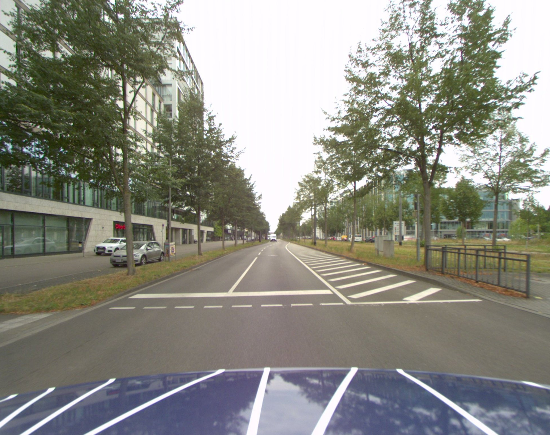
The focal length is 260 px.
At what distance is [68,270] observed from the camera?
13410mm

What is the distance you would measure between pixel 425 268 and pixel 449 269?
36.0 inches

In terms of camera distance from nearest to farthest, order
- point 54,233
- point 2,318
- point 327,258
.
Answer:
point 2,318 < point 327,258 < point 54,233

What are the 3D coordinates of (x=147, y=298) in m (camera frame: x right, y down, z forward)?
(-3.72, 2.37, 7.23)

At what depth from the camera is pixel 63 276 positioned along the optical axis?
11.6m

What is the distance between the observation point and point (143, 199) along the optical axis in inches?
502

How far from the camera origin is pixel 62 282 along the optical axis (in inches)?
389

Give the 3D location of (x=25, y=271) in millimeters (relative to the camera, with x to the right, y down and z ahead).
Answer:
(-12987, 2822, 12799)

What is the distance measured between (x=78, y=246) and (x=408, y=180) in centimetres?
2888

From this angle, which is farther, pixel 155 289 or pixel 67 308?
pixel 155 289

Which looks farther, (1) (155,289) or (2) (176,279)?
(2) (176,279)

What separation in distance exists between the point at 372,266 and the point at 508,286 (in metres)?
6.25

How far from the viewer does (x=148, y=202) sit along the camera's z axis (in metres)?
12.9

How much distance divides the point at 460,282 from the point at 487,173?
20.1 m

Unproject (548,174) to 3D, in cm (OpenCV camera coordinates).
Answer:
(1924, -292, 1912)

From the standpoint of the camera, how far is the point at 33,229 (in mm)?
20336

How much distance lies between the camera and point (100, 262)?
1760 centimetres

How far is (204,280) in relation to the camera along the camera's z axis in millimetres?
10329

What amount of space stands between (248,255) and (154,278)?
14.2 meters

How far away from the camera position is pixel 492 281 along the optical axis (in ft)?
26.1

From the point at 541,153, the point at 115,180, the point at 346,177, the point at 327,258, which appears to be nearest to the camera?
the point at 115,180

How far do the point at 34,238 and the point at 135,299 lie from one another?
800 inches

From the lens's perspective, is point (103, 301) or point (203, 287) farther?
point (203, 287)
